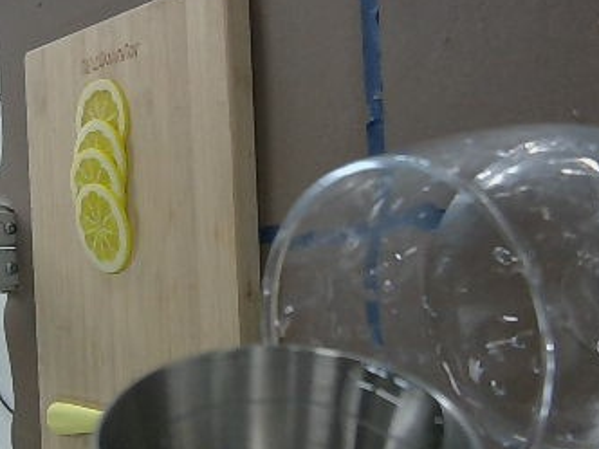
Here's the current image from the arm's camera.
The surface at (417,11) nearer to the lens than the surface at (210,152)?
yes

Is the surface at (123,276) less than 40 inches from the camera?
yes

nearer the camera? the surface at (141,330) or the surface at (480,89)
the surface at (480,89)

